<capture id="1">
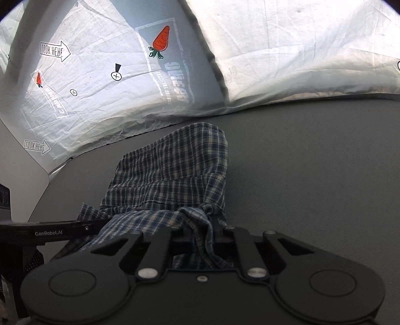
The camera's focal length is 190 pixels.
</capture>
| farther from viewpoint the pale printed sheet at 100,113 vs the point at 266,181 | The pale printed sheet at 100,113. |
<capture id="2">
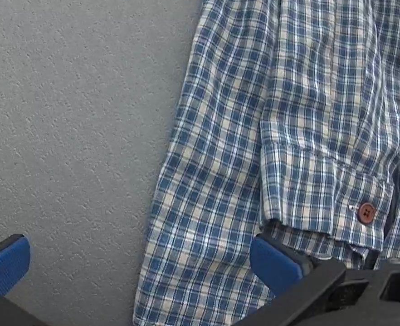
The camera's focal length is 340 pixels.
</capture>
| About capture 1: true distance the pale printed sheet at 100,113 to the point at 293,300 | 57 cm. |
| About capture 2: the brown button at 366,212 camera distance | 24 cm. |
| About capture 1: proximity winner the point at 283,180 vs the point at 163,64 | The point at 283,180. |
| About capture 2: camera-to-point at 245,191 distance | 23 cm. |
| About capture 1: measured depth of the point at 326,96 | 23 cm. |
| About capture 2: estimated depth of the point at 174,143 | 22 cm. |
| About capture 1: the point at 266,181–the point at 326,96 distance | 19 cm. |
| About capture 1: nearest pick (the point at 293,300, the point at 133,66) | The point at 293,300. |
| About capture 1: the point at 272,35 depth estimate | 20 cm. |
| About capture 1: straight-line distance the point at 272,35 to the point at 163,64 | 20 cm. |
